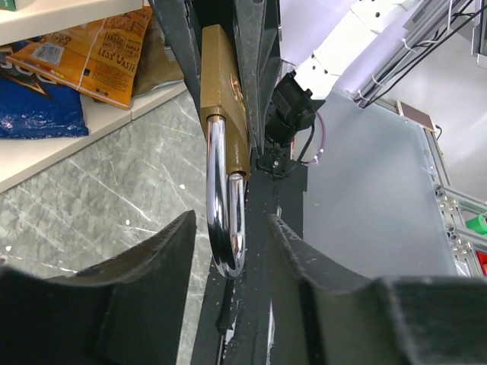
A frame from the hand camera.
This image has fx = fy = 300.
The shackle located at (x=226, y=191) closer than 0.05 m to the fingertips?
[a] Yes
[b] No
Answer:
a
